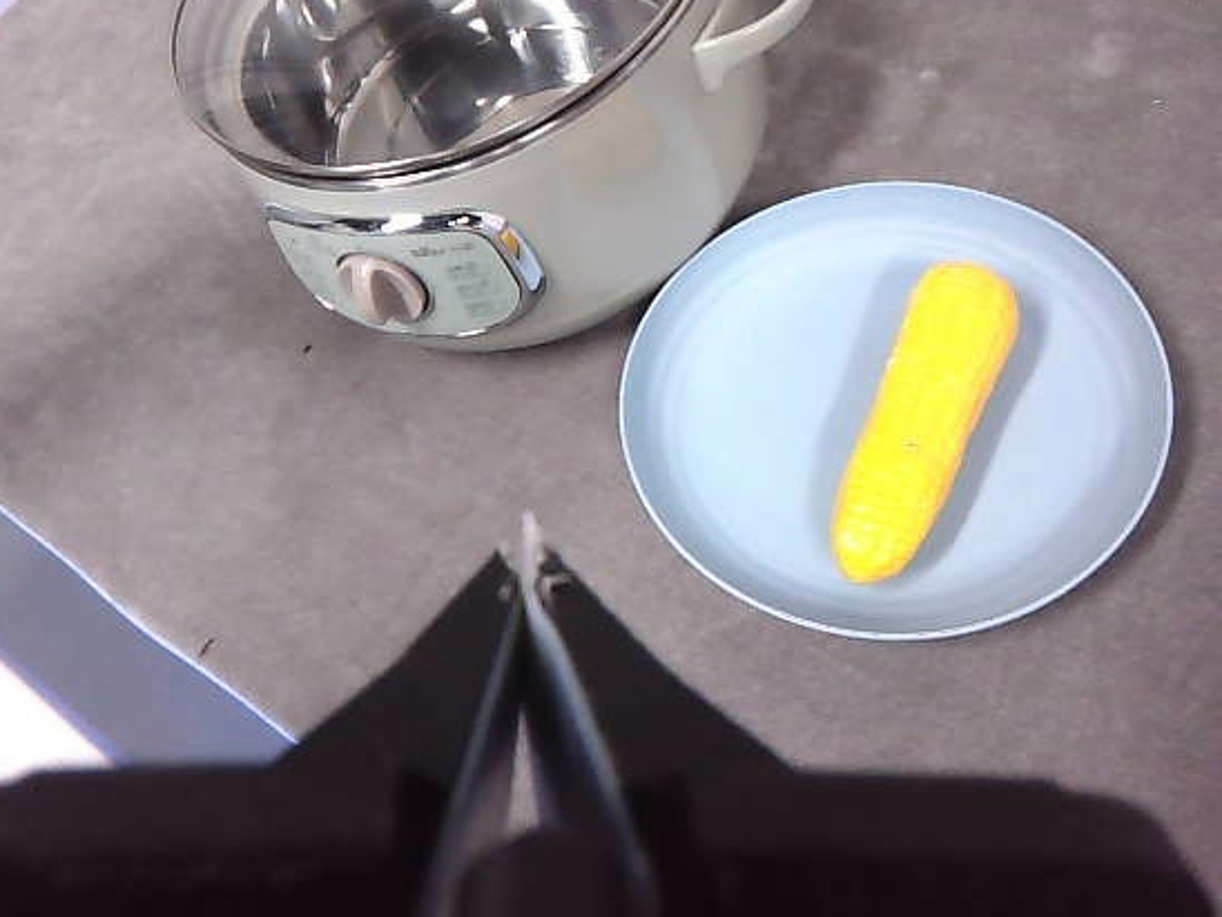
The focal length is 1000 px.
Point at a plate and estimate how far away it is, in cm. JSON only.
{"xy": [759, 353], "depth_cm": 42.9}
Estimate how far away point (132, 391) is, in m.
0.543
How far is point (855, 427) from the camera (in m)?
0.400
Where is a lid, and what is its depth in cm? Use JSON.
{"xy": [411, 3], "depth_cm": 49.3}
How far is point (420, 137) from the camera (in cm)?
50.4
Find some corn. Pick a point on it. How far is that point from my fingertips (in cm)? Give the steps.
Where the fingertips would meet: pixel (525, 572), depth ≈ 13.4 cm
Corn: pixel (962, 320), depth ≈ 37.2 cm
Forward = object depth − fingertip depth = 37.2 − 13.4 = 23.8 cm
Right of the fingertips ≈ 16.1 cm
Down from the fingertips ≈ -4.7 cm
Distance = √(forward² + right² + down²) = √(23.8² + 16.1² + (-4.7)²) = 29.1 cm
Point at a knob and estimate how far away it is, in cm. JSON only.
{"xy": [386, 291], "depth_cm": 40.3}
